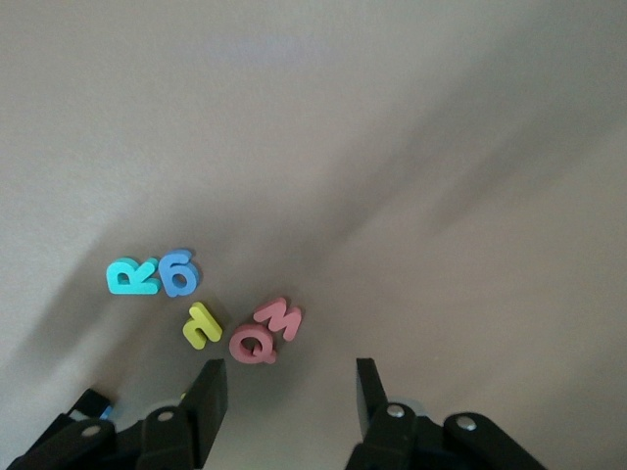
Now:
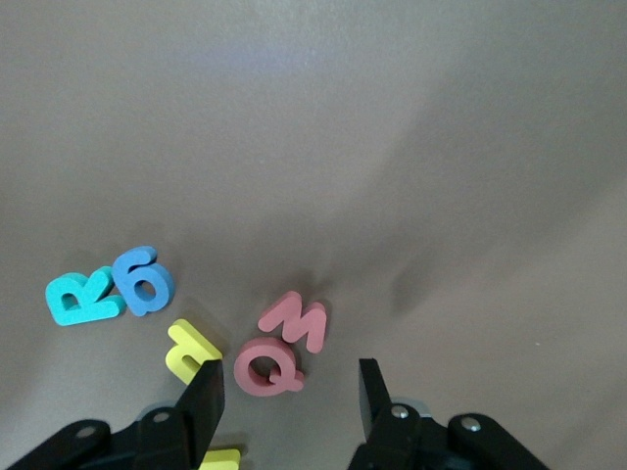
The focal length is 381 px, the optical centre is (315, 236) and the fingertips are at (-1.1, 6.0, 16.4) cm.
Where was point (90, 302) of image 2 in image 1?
[138, 281]
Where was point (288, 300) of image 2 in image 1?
[277, 303]
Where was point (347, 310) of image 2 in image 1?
[316, 314]
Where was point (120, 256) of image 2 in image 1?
[166, 255]
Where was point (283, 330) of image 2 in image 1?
[270, 322]
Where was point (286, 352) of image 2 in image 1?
[268, 336]
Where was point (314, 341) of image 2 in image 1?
[289, 333]
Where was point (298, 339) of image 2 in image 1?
[278, 330]
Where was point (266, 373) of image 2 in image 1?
[251, 348]
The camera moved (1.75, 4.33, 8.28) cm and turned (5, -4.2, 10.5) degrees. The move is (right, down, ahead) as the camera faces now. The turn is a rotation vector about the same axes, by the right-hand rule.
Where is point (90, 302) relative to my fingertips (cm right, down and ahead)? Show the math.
Match in image 1: (138, 281)
Lens distortion: small
Without the rotation = (138, 281) rotated by (-5, 4.2, -10.5) degrees = (182, 342)
Parallax in x = 182 − 90 = 92 px
Pixels from centre = 182 − 315 = -133 px
Depth = (focal length × move right − pixels from centre × move ahead) / parallax = (381 × 1.75 − (-133) × 8.28) / 92 = (666.75 − (-1101.24)) / 92 = 1767.99 / 92 = 19.2 cm
Right of the camera ≈ -11.5 cm
Down from the camera ≈ 3.3 cm
Offset = (right, down, depth) − fingertips = (-11.5, 3.3, 19.2) − (-1.1, 6.0, 16.4) = (-10.4, -2.7, 2.8) cm
Between the fingers? no
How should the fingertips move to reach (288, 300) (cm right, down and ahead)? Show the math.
Match in image 1: (277, 303)
Lens distortion: small
Without the rotation = (277, 303) rotated by (-5, 4.2, -10.5) degrees = (321, 341)
Parallax in y = 341 − 300 = 41 px
Pixels from centre = 341 − 236 = 105 px
Depth = (focal length × move down − pixels from centre × move ahead) / parallax = (381 × 4.33 − 105 × 8.28) / 41 = (1649.73 − 869.4) / 41 = 780.33 / 41 = 19.0 cm
Right of the camera = (x − centre x) × depth / focal length = (288 − 315) × 19.0 / 381 = -1.3 cm
Down from the camera = (y − centre y) × depth / focal length = (300 − 236) × 19.0 / 381 = 3.2 cm
Offset = (right, down, depth) − fingertips = (-1.3, 3.2, 19.0) − (-1.1, 6.0, 16.4) = (-0.2, -2.8, 2.6) cm
Between the fingers? no
